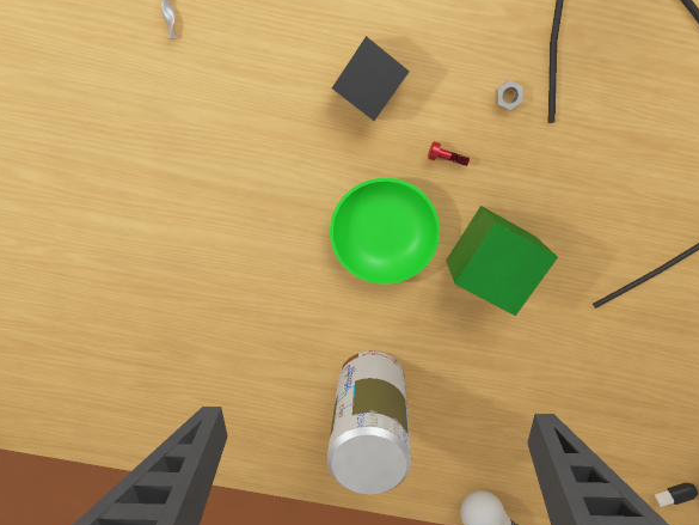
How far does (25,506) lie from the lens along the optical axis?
1414 millimetres

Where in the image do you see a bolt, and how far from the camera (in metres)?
[446,154], 0.393 metres

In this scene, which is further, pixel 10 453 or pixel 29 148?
pixel 10 453

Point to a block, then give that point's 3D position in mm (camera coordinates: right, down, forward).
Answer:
(498, 261), at (118, -1, 372)

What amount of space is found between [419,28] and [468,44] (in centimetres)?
4.1

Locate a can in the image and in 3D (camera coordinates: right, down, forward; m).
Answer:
[369, 425], at (0.016, 0.124, 0.361)

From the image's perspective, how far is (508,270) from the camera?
0.374m

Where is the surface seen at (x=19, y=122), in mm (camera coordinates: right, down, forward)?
(-278, -118, 418)

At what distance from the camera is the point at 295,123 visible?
0.404m

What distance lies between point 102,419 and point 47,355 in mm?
87

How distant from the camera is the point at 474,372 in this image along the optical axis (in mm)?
473

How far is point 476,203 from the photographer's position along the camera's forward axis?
0.417 metres

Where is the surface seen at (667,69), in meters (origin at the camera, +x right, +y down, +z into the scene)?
(0.251, -0.152, 0.372)

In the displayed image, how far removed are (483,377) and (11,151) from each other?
0.478 meters

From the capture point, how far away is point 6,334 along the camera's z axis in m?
0.490

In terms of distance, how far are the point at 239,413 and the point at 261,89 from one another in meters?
0.322

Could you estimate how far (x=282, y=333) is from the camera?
0.471 metres

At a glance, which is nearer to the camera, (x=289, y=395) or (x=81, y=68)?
(x=81, y=68)

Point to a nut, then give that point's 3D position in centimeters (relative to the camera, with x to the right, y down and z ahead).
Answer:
(501, 91), at (12.0, -13.5, 37.6)

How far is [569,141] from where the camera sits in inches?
15.53

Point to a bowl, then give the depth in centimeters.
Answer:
(385, 231), 42.6 centimeters
